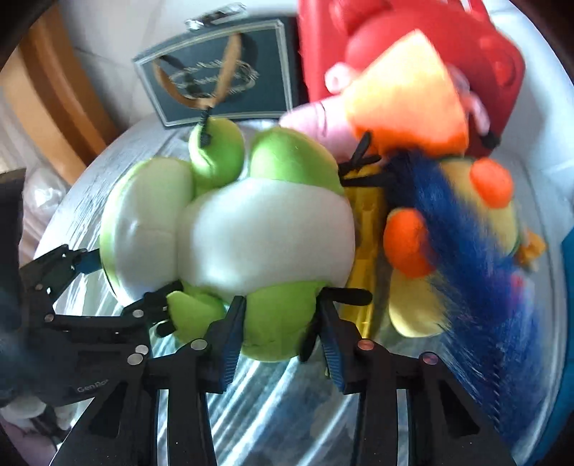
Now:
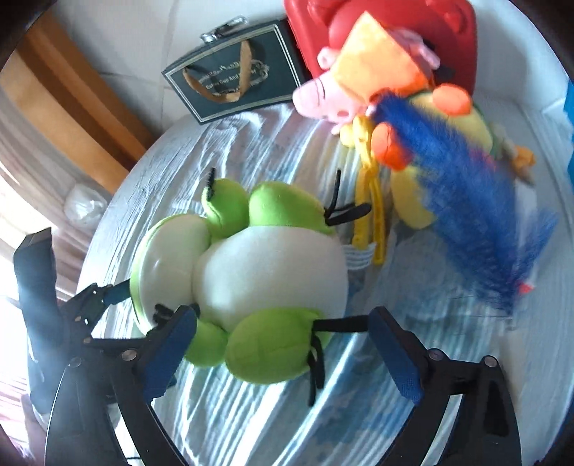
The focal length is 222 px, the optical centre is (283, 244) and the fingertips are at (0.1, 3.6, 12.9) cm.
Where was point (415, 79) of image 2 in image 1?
[455, 138]
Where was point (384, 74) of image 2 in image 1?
[417, 120]
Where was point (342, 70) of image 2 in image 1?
[360, 100]
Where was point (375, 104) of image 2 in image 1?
[391, 157]
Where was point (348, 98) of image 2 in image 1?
[356, 141]
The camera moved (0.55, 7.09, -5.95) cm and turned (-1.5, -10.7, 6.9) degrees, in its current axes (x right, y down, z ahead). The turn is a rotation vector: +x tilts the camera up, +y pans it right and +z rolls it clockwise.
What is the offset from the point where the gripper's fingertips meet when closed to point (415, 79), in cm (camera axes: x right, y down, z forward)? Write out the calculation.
Same point in image 1: (455, 138)
Lens distortion: noticeable, but triangulation still works here
Without the rotation = (455, 138) rotated by (1.5, 10.7, -6.9) degrees = (519, 83)
Shift in x = 519 - 415 = 104 px
Pixels from centre = 519 - 283 = 236 px
Depth = (focal length * move right - pixels from centre * move ahead) / shift = (222 * 0.55 - 236 * (-5.95)) / 104 = (122.1 - (-1404.2)) / 104 = 1526.3 / 104 = 14.7 cm
Right of the camera ~ 13.4 cm
Down from the camera ~ -16.8 cm
Offset = (right, down, depth) - fingertips = (13.4, -16.8, 14.7) - (0.1, 3.6, 12.9) = (13.3, -20.4, 1.8) cm
Would closing now pinch that exact spot? no
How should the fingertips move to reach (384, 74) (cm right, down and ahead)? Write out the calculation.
Same point in image 1: (417, 120)
Lens distortion: too large to triangulate
Estimated depth ~ 16.6 cm
Right of the camera ~ 10.8 cm
Down from the camera ~ -18.2 cm
Offset = (right, down, depth) - fingertips = (10.8, -18.2, 16.6) - (0.1, 3.6, 12.9) = (10.7, -21.8, 3.7) cm
Would closing now pinch that exact spot? no
